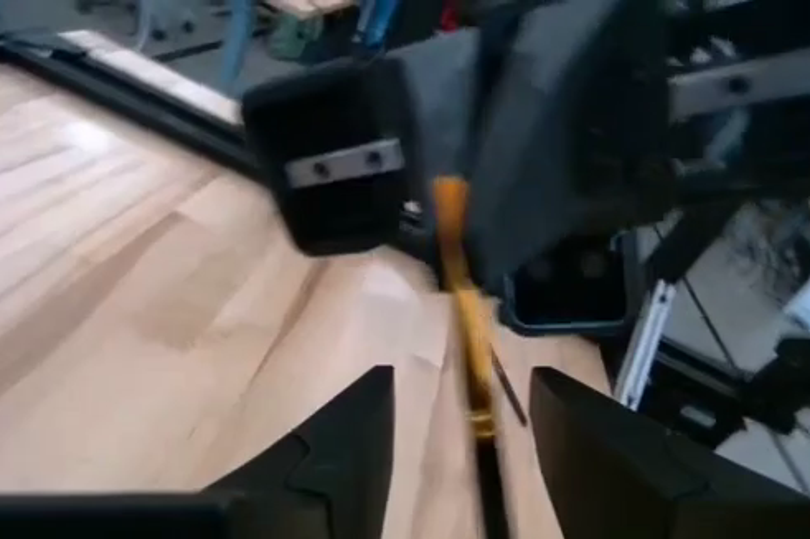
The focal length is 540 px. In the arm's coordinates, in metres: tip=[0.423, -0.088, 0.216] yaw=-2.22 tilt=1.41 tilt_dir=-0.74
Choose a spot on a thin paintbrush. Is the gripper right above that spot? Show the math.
Thin paintbrush: pixel (466, 314)
Spot straight below the gripper: below the image
Error right in the image ≈ -0.012 m
Error up in the image ≈ -0.005 m (as if seen from straight overhead; perspective puts the point's pixel above the landing spot)
Image right, in the arm's axes = (cos(yaw), sin(yaw)) = (cos(-2.22), sin(-2.22)) = (-0.605, -0.797)
Image up, in the arm's axes = (-sin(yaw), cos(yaw)) = (0.797, -0.605)
Move = error right · image right + error up · image up = -0.012 · (-0.605, -0.797) + (-0.005) · (0.797, -0.605) = (0.003, 0.013) m
Goal = tip + move = (0.423, -0.088) + (0.003, 0.013) = (0.426, -0.075) m
Length of the move = √(0.003² + 0.013²) = 0.013 m
Lined up (within 0.02 m)? 0.013 < 0.02, so yes
